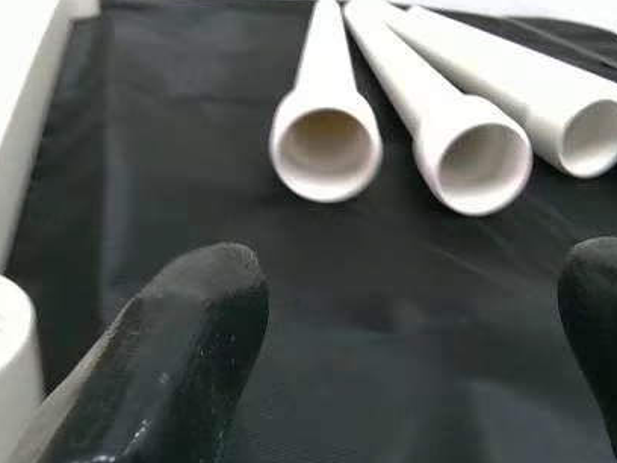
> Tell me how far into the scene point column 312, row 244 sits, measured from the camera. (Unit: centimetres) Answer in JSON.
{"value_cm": 24.8}
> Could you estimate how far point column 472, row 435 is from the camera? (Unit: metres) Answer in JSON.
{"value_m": 0.164}
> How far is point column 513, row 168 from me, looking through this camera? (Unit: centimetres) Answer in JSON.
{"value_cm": 26.9}
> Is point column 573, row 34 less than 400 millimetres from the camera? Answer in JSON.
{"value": false}
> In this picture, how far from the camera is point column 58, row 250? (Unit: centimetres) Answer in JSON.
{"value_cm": 23.5}
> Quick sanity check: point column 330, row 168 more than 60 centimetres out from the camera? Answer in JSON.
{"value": false}
